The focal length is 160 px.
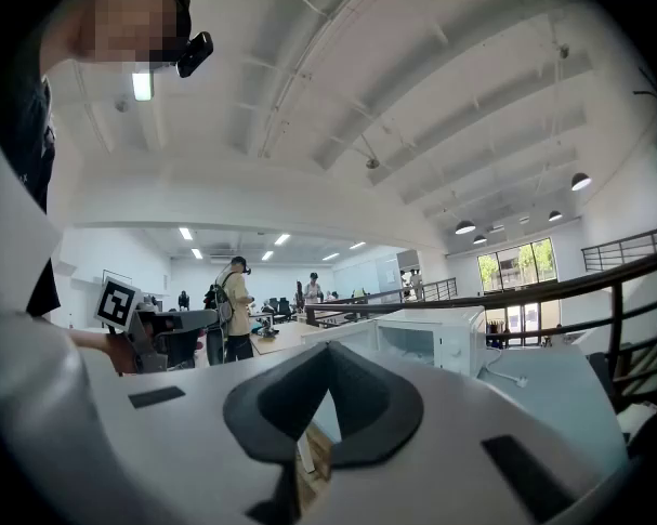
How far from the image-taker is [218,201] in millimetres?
1931

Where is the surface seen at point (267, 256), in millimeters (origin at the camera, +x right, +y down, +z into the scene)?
(-2038, -219, 5295)

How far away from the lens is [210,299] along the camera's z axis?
1530mm

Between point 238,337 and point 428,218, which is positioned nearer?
point 238,337

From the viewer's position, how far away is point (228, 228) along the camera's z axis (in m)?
2.072

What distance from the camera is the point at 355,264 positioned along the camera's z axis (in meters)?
5.634

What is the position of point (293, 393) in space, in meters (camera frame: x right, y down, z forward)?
(-0.018, 0.067, 0.070)

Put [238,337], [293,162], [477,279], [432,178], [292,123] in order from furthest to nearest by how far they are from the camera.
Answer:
[477,279] → [432,178] → [293,162] → [292,123] → [238,337]

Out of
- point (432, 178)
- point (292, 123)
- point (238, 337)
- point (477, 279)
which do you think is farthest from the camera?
point (477, 279)

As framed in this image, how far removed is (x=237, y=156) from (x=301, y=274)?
13.522 ft

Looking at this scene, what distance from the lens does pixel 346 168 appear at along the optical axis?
3259mm

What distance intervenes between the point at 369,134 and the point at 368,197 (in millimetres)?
1500

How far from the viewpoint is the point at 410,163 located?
10.365 ft

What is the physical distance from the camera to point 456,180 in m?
3.214

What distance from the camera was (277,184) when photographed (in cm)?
248.1

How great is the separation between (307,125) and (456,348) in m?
2.990

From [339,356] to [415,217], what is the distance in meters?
5.598

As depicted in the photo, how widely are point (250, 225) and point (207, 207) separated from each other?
0.654m

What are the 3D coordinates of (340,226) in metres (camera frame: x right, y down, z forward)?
(0.226, -0.679, 3.047)

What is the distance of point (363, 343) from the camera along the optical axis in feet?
2.342

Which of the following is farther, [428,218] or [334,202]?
[428,218]

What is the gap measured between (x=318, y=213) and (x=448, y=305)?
2.448m

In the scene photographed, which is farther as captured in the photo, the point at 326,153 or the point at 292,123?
the point at 326,153
